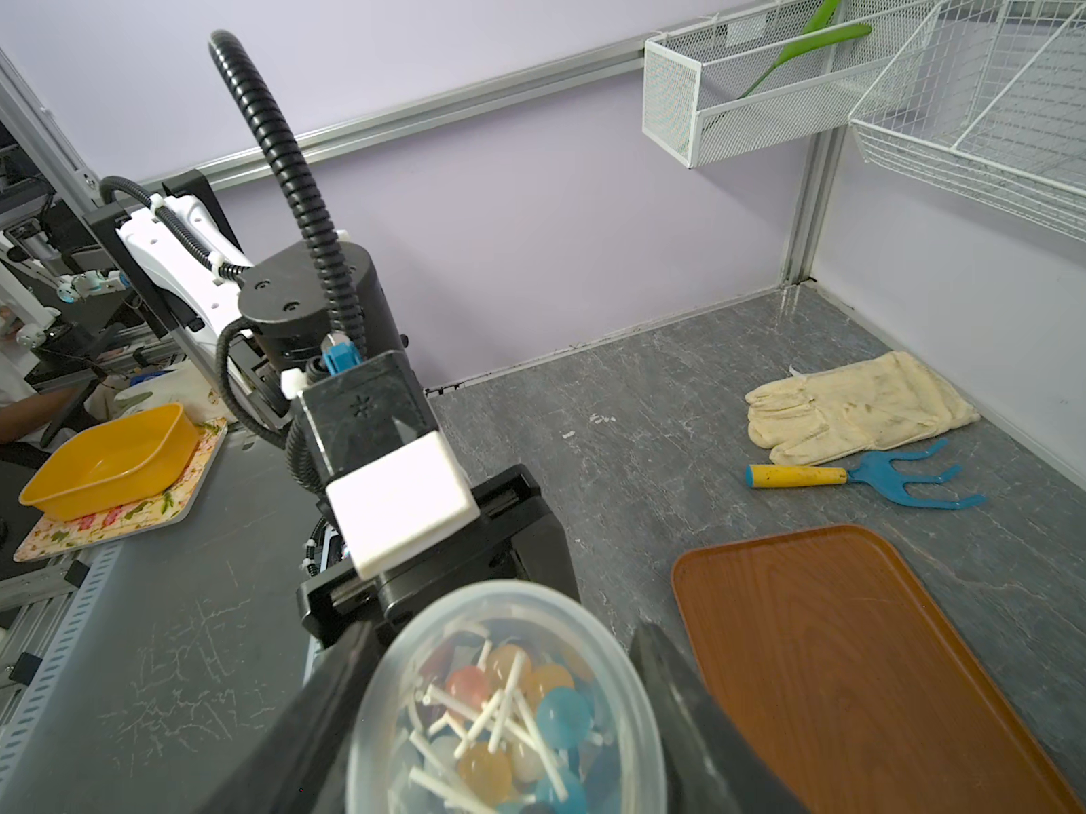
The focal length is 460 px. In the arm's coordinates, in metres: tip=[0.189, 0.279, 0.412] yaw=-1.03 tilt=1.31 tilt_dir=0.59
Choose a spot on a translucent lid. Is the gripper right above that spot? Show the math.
Translucent lid: pixel (554, 744)
Where the gripper would land: (499, 656)
Error right in the picture: about 0.009 m
Error up in the picture: about -0.014 m
Picture right, in the arm's axes = (cos(yaw), sin(yaw)) = (cos(-1.03), sin(-1.03)) = (0.515, -0.857)
Picture up, in the arm's axes = (-sin(yaw), cos(yaw)) = (0.857, 0.515)
Move = error right * picture right + error up * picture up = 0.009 * (0.515, -0.857) + (-0.014) * (0.857, 0.515) = (-0.007, -0.015) m
Target = tip + move = (0.189, 0.279) + (-0.007, -0.015) = (0.182, 0.264) m
Length of the move = sqrt((-0.007)^2 + (-0.015)^2) = 0.017 m
Lined up (within 0.02 m)? 0.017 < 0.02, so yes
